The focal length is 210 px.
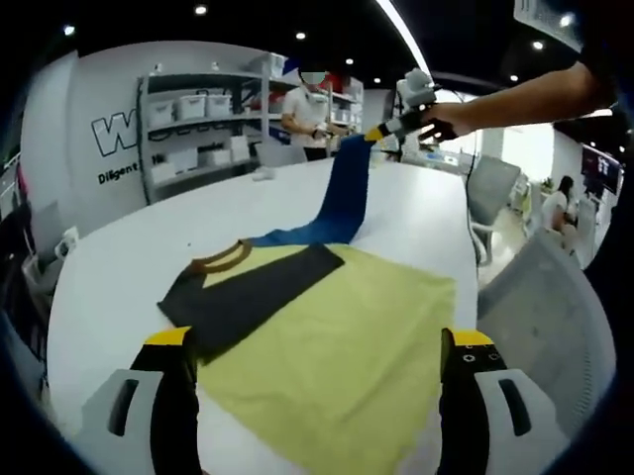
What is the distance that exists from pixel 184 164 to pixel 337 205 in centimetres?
219.2

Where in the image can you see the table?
(129,257)

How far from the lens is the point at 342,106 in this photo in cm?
409.5

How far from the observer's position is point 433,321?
257 mm

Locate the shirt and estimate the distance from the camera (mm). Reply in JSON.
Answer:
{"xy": [337, 346], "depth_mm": 232}

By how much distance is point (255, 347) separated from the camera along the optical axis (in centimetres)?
22.4

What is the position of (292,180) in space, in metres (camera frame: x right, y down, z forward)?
(-0.139, -0.276, 1.003)

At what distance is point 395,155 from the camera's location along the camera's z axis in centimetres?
203.6

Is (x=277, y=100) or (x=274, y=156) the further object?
(x=277, y=100)

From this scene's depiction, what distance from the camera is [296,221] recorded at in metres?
0.561

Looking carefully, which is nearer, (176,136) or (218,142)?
(176,136)

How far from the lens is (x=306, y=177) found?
3.532 ft

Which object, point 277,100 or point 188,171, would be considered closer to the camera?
point 188,171

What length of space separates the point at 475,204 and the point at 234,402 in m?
1.194

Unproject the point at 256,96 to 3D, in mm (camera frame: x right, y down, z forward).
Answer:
(-944, -2043, 2462)

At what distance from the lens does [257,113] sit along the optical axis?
7.905ft

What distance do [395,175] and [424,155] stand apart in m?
2.522

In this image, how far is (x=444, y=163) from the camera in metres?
2.887

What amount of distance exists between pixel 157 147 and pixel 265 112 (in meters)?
1.421
